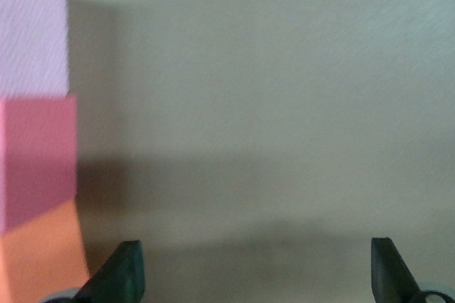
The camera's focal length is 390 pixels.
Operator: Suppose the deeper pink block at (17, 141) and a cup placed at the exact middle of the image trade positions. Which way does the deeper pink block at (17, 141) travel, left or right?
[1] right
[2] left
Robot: 1
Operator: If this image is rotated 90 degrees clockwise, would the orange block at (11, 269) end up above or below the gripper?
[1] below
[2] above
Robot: 2
